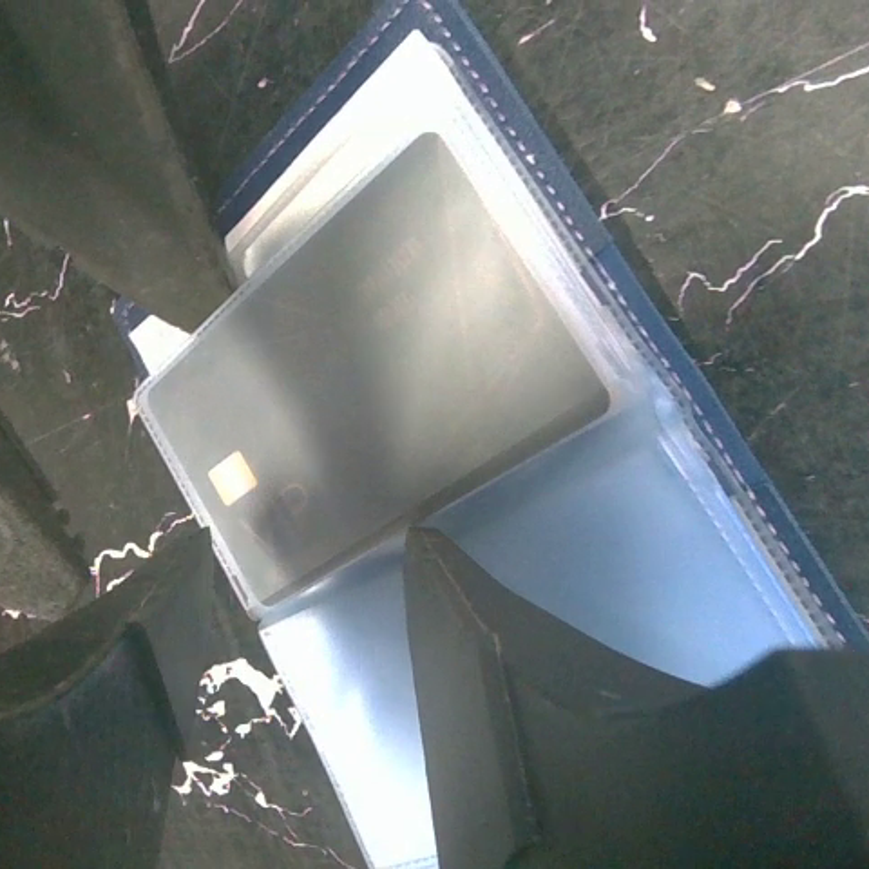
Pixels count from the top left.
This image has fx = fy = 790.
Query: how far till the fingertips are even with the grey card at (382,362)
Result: That'd be 1.9 cm.
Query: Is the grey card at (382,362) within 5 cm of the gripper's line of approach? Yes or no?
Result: yes
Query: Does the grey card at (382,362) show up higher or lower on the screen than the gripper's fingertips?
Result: The grey card at (382,362) is higher in the picture.
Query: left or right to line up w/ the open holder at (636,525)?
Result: Right.
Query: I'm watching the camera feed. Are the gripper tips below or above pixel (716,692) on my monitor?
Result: The gripper tips appear above pixel (716,692) in the image.
